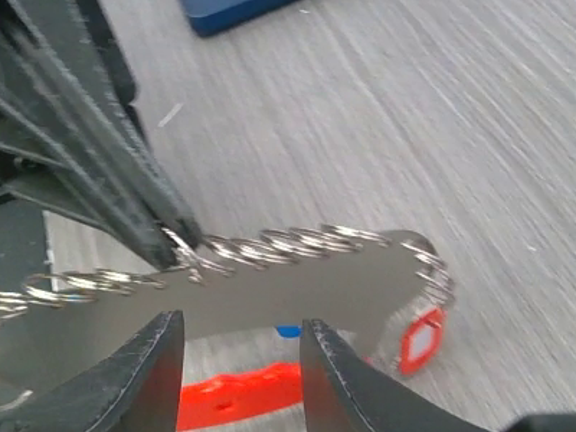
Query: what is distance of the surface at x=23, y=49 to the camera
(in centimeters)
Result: 14.9 cm
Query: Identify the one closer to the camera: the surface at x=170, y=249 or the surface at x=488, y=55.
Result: the surface at x=170, y=249
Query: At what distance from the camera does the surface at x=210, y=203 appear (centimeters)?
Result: 34.0 cm
